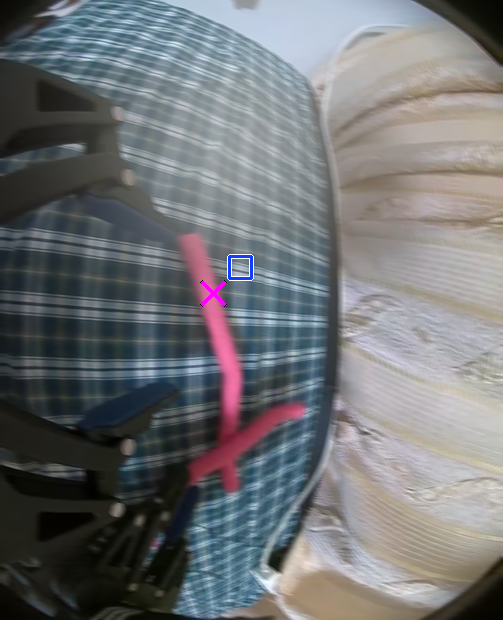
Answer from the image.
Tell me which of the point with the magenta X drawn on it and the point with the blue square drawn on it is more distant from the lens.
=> The point with the blue square drawn on it
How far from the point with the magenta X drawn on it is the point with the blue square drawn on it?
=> Roughly 50 mm
